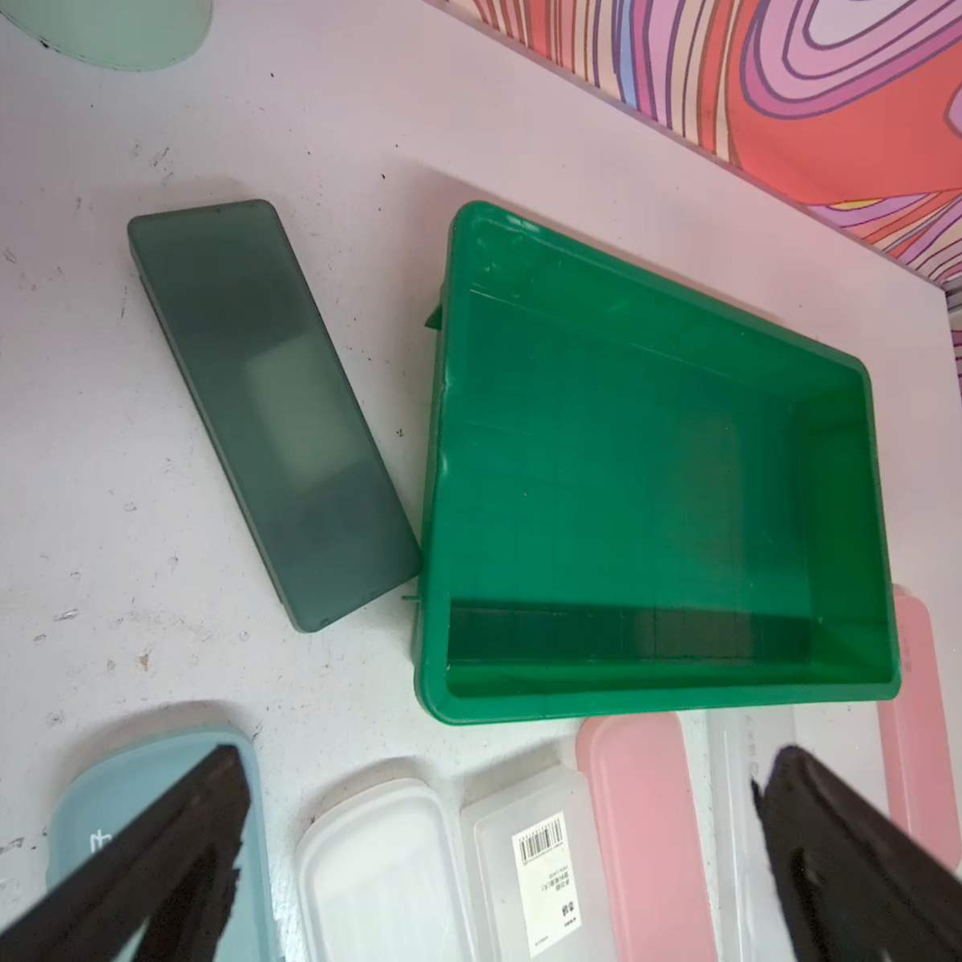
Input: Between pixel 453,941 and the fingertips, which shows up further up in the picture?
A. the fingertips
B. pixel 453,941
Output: A.
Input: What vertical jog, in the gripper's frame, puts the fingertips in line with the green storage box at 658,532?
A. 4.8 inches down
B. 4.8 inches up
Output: A.
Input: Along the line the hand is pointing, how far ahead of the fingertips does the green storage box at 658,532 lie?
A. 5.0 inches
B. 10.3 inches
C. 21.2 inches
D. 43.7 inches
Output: B.
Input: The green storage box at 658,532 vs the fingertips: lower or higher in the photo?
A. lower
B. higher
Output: B.
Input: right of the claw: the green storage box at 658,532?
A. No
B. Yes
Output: B.
